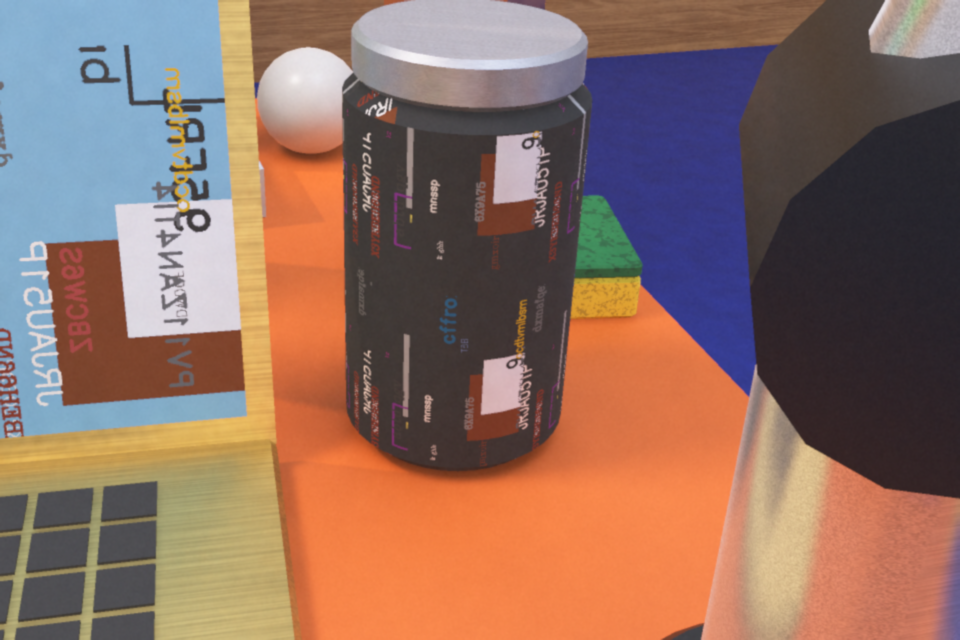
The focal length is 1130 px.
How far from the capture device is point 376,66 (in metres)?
0.324

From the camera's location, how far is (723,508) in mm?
375

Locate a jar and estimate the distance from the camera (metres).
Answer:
(461, 226), 0.333 metres

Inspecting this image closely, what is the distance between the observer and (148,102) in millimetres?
338

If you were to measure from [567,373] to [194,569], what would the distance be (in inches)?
6.90

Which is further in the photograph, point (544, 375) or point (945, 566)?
point (544, 375)

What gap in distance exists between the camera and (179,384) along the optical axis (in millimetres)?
364

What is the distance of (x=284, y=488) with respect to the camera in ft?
1.223

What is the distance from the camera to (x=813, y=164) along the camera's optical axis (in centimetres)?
15.5

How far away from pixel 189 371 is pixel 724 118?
9.546 feet

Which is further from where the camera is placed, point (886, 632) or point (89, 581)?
point (89, 581)

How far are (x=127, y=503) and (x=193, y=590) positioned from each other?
44 millimetres

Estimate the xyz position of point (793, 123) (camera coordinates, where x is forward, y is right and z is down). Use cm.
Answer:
(17.3, 4.8, -3.0)

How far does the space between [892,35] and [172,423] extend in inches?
10.52

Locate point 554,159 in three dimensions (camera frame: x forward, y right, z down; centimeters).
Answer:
(33.4, 2.2, -4.7)

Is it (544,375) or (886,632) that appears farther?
(544,375)

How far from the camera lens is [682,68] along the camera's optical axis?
349.8 centimetres

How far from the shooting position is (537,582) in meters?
0.340
